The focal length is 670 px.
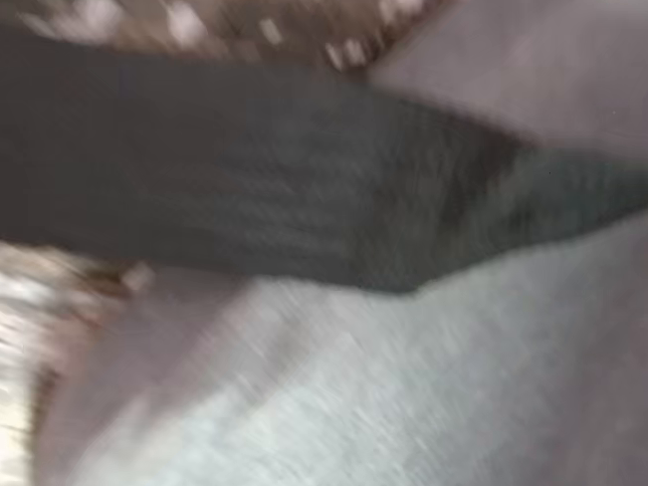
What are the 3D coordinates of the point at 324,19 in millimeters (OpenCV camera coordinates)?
(-1, -43, 141)

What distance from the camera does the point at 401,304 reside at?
0.13m

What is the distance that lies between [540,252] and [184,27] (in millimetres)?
80

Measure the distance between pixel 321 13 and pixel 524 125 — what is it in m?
0.04

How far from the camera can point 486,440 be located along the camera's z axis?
14.6 cm

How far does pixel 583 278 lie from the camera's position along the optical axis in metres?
0.14

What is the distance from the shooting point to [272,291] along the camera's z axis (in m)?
0.12

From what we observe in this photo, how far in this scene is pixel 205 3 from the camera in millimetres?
130

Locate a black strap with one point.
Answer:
[86,138]

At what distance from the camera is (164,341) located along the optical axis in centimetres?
11.8

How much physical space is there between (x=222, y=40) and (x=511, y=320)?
77mm

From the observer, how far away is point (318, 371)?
0.411ft

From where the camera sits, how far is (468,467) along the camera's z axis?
14.6 cm

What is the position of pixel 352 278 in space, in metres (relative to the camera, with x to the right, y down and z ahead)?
(0.004, 0.006, 0.119)

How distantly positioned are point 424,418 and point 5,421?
8.7 cm
